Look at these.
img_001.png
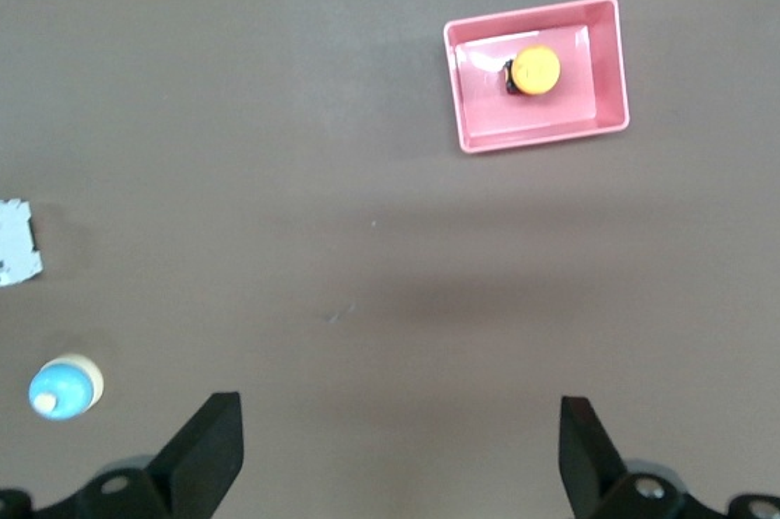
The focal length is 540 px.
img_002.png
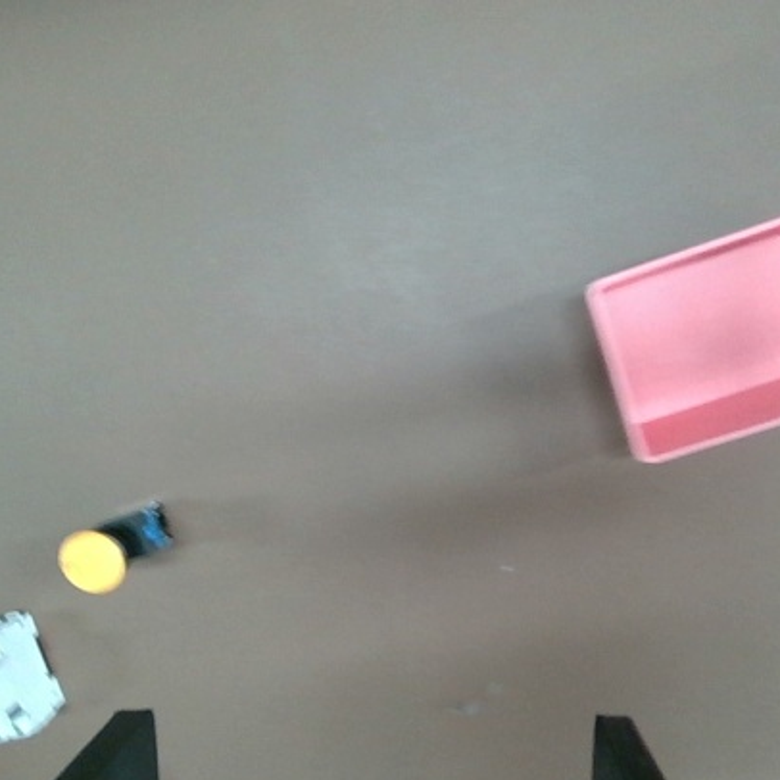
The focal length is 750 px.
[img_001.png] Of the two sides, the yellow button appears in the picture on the right.
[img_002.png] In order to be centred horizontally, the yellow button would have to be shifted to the right.
